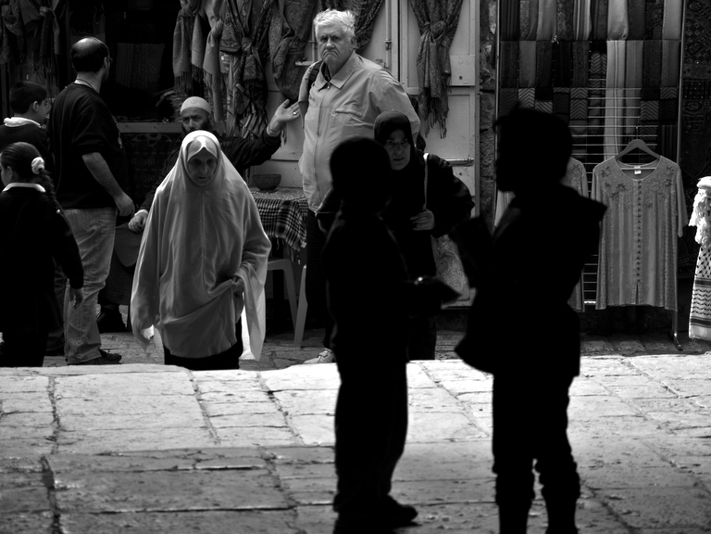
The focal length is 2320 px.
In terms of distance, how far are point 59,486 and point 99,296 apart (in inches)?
373

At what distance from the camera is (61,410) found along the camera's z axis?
1035 centimetres

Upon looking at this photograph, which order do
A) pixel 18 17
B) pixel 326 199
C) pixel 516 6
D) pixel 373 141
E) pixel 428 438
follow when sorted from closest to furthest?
pixel 373 141, pixel 428 438, pixel 326 199, pixel 516 6, pixel 18 17

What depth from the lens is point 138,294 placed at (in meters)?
12.1

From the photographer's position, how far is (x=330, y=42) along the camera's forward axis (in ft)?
44.8

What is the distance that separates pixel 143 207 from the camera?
54.1 feet

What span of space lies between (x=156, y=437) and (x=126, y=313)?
9368 mm

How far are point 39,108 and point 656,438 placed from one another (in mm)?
7028

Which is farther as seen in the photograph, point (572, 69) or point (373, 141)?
point (572, 69)

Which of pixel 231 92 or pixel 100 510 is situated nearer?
pixel 100 510

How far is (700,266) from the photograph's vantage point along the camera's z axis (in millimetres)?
15227

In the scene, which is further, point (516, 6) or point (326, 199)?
point (516, 6)

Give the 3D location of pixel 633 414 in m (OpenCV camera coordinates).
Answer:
(1.26, 0.67, 10.48)

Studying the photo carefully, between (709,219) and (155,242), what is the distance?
4.25 meters

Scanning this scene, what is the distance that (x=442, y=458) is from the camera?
29.6 ft

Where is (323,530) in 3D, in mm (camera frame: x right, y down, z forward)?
(-101, 833, 7352)

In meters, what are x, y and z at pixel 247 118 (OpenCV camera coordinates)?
(-0.81, -1.11, 17.36)

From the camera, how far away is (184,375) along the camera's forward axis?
11586mm

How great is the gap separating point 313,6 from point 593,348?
3174mm

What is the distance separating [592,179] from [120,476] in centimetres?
859

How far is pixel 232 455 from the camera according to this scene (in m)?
8.85

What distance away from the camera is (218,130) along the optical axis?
731 inches

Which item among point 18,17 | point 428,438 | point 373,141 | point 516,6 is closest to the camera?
point 373,141
